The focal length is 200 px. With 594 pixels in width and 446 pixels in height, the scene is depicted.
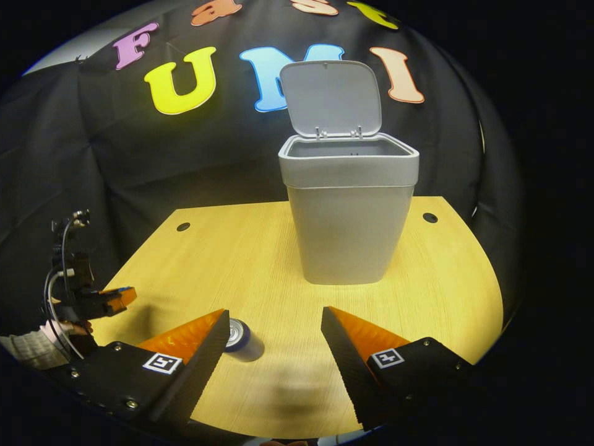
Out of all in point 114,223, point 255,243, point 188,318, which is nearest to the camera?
point 188,318

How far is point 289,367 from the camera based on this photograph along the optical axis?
0.228 meters

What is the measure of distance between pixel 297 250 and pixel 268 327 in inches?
8.52

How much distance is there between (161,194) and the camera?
2.063ft

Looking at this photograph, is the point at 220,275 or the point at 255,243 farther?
the point at 255,243

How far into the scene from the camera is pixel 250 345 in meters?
0.207

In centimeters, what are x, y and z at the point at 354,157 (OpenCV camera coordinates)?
(6.6, -8.3, 20.5)

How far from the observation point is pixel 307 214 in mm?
271

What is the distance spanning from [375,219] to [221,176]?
0.549m

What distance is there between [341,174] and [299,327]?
0.279 m

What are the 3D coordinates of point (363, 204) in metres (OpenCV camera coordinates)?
(0.088, -0.027, 0.249)

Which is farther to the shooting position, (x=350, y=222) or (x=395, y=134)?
(x=395, y=134)

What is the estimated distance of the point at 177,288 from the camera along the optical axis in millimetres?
368

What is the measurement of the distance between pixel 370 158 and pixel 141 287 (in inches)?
22.25

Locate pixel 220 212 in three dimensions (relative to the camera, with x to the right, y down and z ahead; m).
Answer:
(-0.259, -0.043, 0.640)

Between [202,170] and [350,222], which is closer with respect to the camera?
[350,222]

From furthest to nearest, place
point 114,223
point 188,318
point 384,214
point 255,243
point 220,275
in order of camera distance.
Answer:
point 114,223, point 255,243, point 220,275, point 188,318, point 384,214

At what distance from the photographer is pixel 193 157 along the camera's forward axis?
1.906 ft

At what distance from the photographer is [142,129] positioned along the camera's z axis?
0.476 meters

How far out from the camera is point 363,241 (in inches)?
11.51

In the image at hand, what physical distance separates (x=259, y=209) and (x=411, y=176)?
0.494 m

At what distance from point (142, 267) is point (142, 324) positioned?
0.704 ft

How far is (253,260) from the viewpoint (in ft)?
1.451
